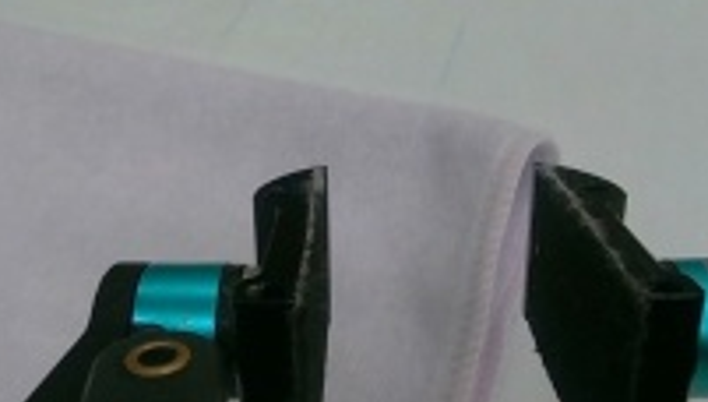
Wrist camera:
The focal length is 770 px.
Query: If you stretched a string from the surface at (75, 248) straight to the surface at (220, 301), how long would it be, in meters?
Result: 0.131 meters
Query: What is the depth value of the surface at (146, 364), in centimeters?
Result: 7.0 centimeters
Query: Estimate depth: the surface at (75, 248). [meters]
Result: 0.197 meters
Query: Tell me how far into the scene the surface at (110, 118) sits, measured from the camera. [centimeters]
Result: 22.4 centimeters
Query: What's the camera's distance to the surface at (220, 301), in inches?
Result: 3.1 inches
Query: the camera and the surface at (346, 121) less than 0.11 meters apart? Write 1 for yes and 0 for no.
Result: 0
